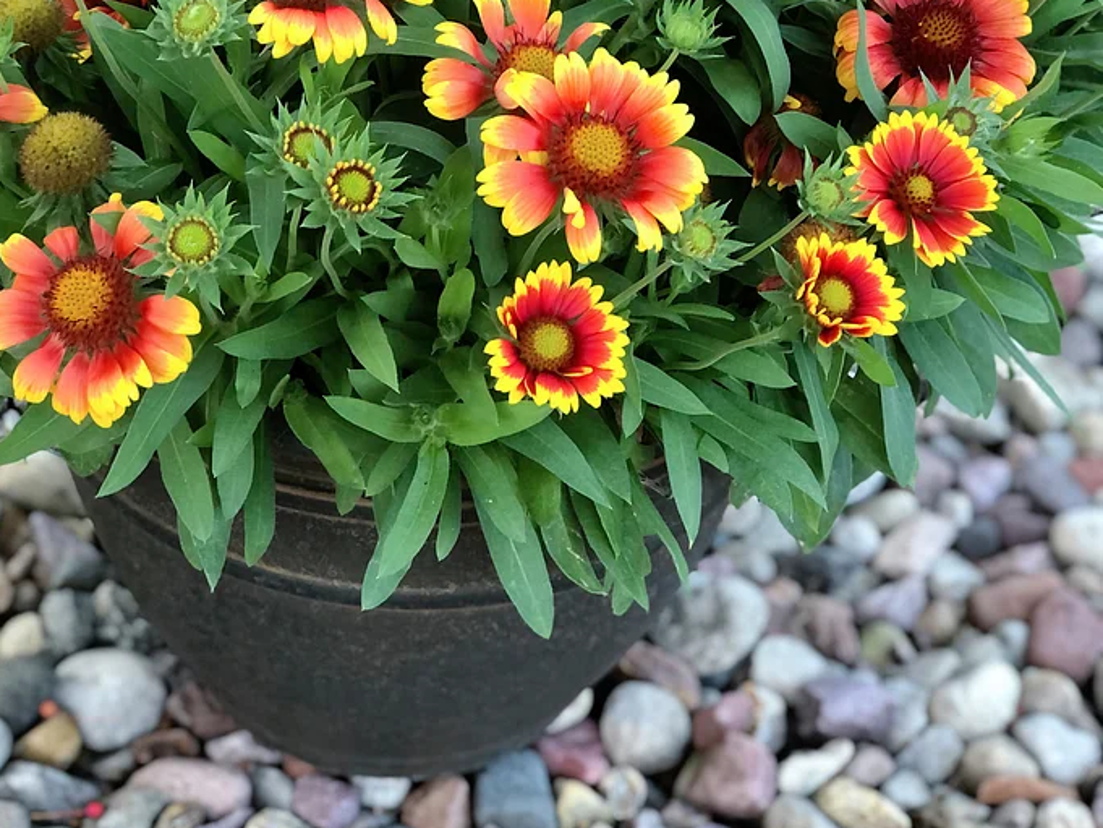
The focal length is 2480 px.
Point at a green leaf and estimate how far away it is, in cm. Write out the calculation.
Position in the image: (159, 418)
Opposite edges: (99, 496), (216, 347)
Apparent span = sqrt((216 - 99)**2 + (496 - 347)**2) = 189 px
Physical span ~ 7.0 cm
Distance from the camera = focal length * physical span / apparent span = 2480 * 7.0 / 189 = 91.9 cm
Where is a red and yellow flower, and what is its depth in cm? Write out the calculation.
Position in the image: (591, 153)
Opposite edges: (483, 141), (702, 164)
Apparent span = sqrt((702 - 483)**2 + (164 - 141)**2) = 220 px
Physical span ~ 7.8 cm
Distance from the camera = focal length * physical span / apparent span = 2480 * 7.8 / 220 = 87.9 cm
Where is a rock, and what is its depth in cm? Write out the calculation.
Position in the image: (195, 783)
Opposite edges: (136, 772), (250, 794)
Apparent span = sqrt((250 - 136)**2 + (794 - 772)**2) = 116 px
Physical span ~ 5.5 cm
Distance from the camera = focal length * physical span / apparent span = 2480 * 5.5 / 116 = 117.6 cm
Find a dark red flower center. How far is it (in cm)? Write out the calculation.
Position in the image: (91, 303)
Opposite edges: (78, 350), (102, 256)
Apparent span = sqrt((102 - 78)**2 + (350 - 256)**2) = 97 px
Physical span ~ 3.5 cm
Distance from the camera = focal length * physical span / apparent span = 2480 * 3.5 / 97 = 89.5 cm
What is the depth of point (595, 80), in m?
0.888
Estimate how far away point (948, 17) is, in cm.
97.8
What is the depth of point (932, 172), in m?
0.920
